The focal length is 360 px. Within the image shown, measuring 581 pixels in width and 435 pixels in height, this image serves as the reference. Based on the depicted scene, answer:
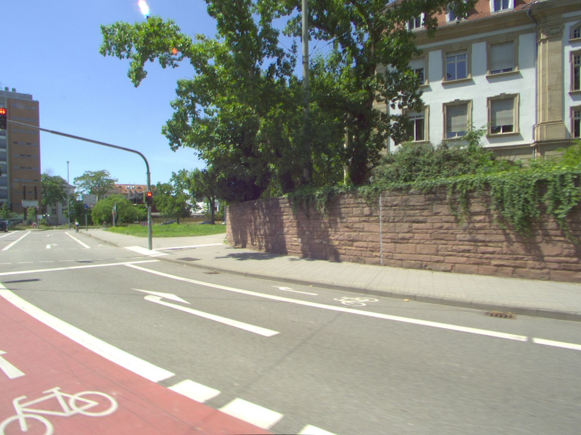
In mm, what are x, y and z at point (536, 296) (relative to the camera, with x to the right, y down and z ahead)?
(4802, 1497, 7264)

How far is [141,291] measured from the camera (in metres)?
7.96

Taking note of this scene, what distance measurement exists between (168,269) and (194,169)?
50092 mm

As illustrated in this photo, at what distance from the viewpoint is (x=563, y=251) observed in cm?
844

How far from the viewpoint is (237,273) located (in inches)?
431

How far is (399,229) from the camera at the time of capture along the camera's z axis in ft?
35.6

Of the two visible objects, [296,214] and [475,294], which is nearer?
[475,294]

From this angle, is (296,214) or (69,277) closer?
(69,277)

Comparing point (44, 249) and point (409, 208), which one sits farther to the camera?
point (44, 249)

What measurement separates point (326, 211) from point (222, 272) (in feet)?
13.9

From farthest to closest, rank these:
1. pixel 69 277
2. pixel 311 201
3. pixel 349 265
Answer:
1. pixel 311 201
2. pixel 349 265
3. pixel 69 277

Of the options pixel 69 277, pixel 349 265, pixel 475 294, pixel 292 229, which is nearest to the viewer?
pixel 475 294

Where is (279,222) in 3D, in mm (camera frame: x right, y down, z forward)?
(-510, 182, 15327)

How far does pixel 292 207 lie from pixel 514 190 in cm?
772

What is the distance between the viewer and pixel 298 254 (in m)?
14.2

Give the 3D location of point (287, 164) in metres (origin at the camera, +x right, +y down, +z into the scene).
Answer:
(-0.13, -2.03, 14.24)

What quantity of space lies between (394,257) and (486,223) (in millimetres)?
2639

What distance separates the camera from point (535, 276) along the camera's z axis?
8727 millimetres

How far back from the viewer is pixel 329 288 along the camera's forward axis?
874cm

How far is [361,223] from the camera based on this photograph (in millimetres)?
11841

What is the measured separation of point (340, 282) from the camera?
8.92 metres

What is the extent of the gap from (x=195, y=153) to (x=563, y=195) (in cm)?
1542

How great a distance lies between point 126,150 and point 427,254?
51.0 ft
